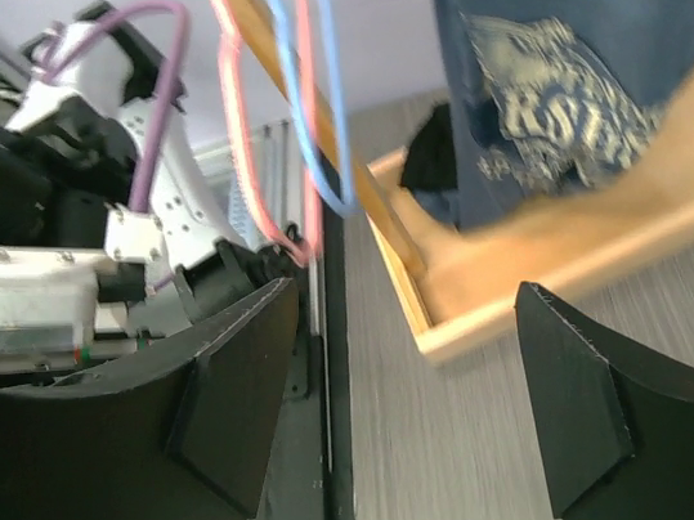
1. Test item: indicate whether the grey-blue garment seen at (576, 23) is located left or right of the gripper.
right
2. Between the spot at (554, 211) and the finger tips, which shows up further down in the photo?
the finger tips
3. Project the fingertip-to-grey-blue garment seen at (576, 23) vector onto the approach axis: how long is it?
250 mm
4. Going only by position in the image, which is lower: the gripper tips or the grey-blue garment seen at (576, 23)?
the gripper tips
